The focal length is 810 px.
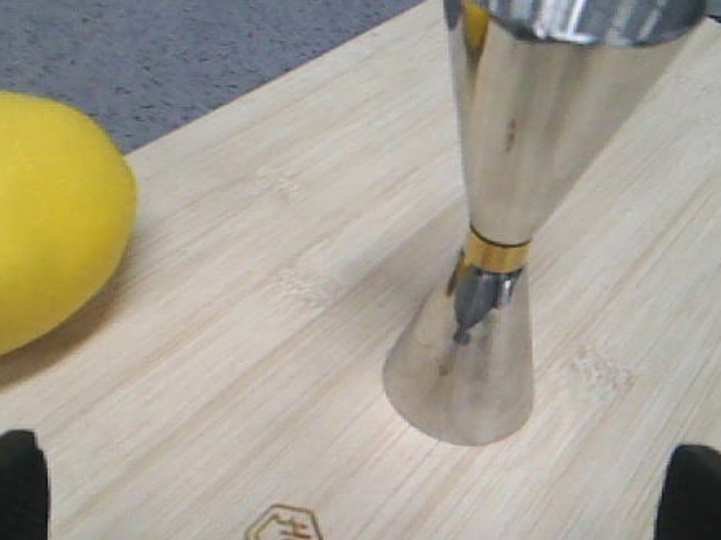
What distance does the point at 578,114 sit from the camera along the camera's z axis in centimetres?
13.8

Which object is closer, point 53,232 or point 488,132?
point 488,132

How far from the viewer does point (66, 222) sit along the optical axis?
0.606ft

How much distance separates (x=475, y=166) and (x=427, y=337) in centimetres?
5.5

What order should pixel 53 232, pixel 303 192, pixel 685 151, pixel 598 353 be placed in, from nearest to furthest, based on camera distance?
pixel 53 232 → pixel 598 353 → pixel 303 192 → pixel 685 151

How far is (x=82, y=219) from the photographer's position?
0.618 ft

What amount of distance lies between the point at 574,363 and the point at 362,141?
0.118 m

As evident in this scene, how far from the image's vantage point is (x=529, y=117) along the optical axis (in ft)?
0.463

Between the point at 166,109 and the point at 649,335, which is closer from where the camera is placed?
the point at 649,335

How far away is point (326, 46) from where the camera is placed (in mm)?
383

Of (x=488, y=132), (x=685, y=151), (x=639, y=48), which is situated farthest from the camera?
(x=685, y=151)

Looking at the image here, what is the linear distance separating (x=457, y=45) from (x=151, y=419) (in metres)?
0.117

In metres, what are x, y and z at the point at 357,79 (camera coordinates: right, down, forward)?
(-0.001, -0.078, 0.330)

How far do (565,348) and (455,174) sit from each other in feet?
0.277

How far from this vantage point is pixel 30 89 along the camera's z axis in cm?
33.4

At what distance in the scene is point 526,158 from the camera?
15.0 cm

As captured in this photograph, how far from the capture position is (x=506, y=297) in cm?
18.7

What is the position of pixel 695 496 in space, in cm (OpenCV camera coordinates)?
(4.4, 3.0, 10.7)

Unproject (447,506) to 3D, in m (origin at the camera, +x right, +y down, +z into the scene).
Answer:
(0.020, 0.055, 0.190)

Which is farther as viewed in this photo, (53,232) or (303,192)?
(303,192)

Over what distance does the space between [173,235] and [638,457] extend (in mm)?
147

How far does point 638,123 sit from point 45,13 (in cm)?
27.0

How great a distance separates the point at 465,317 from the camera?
0.191 meters
